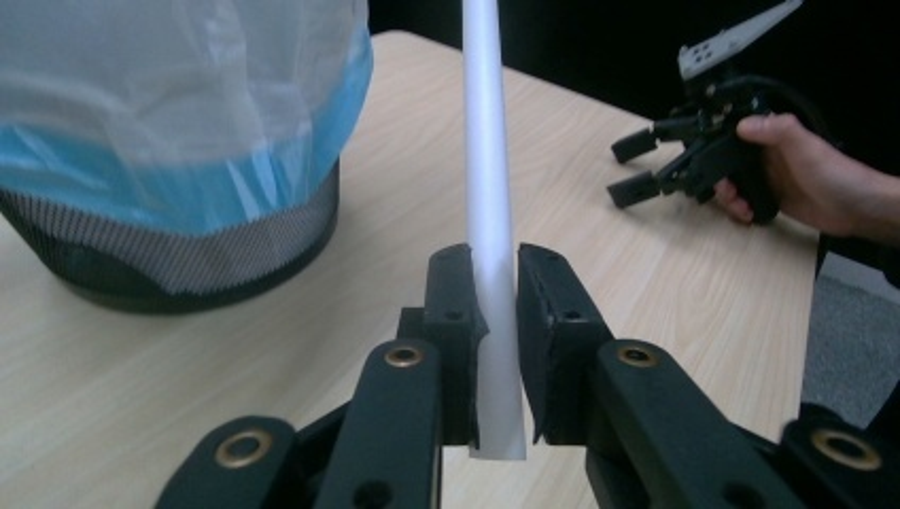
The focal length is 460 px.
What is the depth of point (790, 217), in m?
0.398
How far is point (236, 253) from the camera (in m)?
0.262
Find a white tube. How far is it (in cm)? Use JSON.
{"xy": [502, 427], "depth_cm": 8.9}
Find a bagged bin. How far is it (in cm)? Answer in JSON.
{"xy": [183, 100], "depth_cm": 15.8}
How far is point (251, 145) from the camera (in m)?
0.186
